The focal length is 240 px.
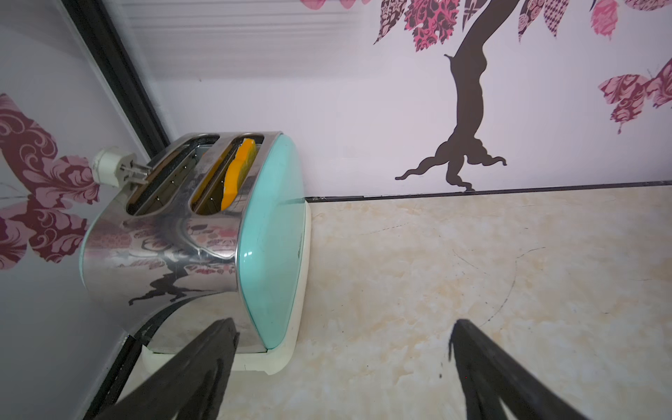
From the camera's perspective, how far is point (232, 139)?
313 mm

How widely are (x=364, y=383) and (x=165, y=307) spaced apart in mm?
224

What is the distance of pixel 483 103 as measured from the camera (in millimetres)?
449

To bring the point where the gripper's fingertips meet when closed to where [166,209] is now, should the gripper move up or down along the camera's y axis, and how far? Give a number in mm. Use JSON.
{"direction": "up", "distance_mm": 44}

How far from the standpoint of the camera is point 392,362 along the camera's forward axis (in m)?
0.28

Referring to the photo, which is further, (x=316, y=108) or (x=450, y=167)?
(x=450, y=167)

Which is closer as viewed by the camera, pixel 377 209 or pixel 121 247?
pixel 121 247

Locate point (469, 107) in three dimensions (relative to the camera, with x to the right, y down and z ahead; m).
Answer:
(0.252, -0.168, 0.452)

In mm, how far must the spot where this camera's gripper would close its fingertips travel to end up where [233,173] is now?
201

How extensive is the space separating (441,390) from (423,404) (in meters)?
0.03

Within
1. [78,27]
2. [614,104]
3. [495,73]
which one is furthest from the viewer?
[614,104]

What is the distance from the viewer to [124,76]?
36.4cm

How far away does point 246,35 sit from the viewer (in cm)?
36.4

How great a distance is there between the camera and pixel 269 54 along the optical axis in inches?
14.94

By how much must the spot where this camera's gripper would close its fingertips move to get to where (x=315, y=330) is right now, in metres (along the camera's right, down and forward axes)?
(-0.031, 0.111, 0.218)

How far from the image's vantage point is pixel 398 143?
481 mm

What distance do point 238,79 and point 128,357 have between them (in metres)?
0.41

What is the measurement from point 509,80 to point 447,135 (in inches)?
5.13

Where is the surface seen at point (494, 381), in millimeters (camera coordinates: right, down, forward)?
(47, 51, 71)

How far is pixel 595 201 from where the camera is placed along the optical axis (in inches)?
19.43

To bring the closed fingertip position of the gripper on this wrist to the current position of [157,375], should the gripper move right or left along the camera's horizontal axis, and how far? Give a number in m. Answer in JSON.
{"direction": "left", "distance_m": 0.050}

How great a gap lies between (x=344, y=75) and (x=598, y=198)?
23.16 inches

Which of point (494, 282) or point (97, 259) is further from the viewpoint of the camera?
point (494, 282)

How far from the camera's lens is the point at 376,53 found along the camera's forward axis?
386mm

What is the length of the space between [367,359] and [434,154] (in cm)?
38.9

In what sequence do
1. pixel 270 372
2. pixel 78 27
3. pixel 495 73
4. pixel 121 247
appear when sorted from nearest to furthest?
pixel 121 247
pixel 270 372
pixel 78 27
pixel 495 73

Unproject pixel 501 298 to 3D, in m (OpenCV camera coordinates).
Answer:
(0.239, 0.133, 0.343)
